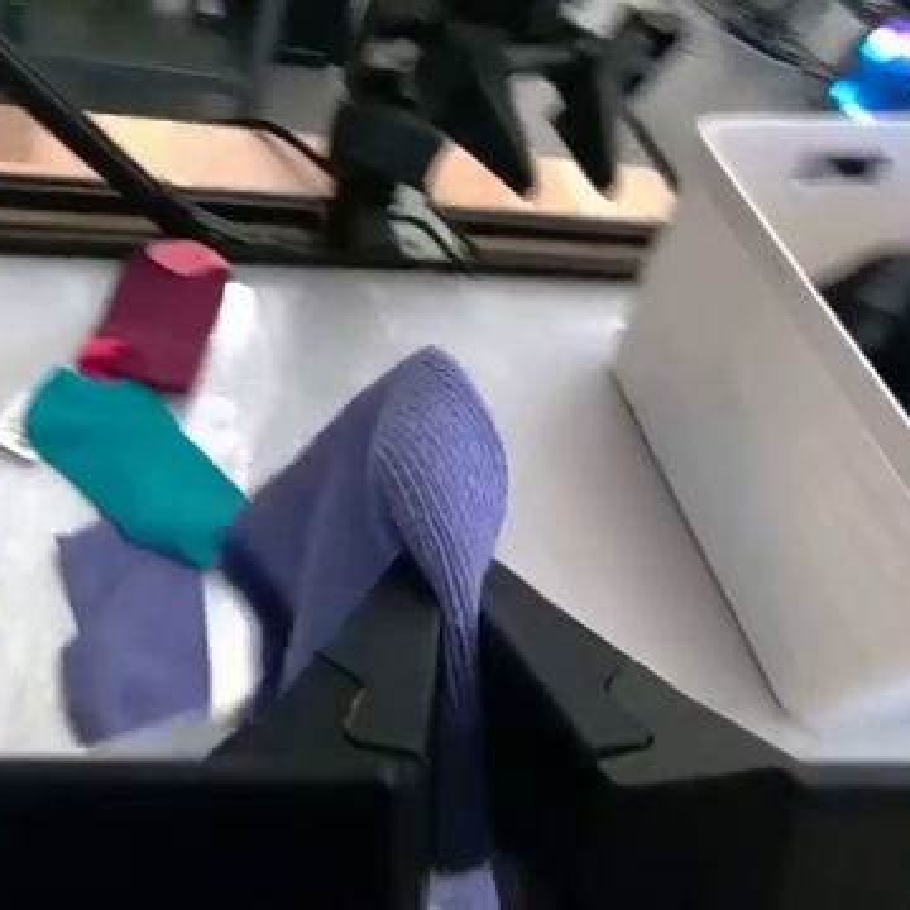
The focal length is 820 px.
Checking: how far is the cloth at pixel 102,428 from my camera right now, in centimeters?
Estimated at 52.0 centimeters.

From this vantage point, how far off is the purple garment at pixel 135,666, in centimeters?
About 44.7 centimeters.

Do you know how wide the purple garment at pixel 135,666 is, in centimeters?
roughly 7.0 centimeters

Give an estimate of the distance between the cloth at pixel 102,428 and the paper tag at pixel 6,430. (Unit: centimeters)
Straight line: 5.9 centimeters.

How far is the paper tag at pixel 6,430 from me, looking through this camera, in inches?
20.2 inches, roughly.

